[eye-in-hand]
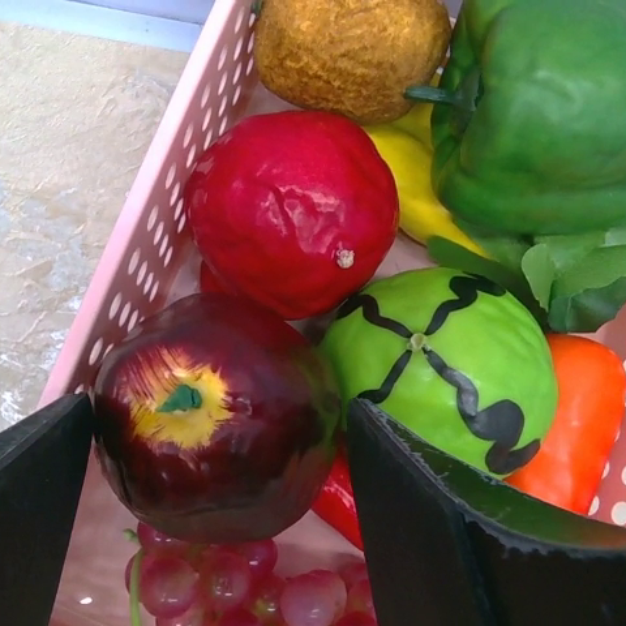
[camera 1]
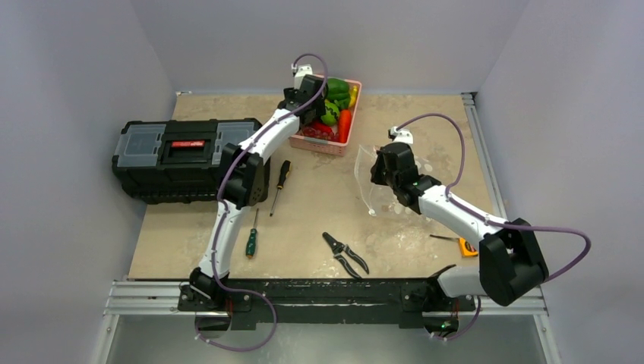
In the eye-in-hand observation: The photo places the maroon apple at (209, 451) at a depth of 13 centimeters.
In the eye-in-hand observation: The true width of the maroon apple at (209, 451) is 6 centimeters.
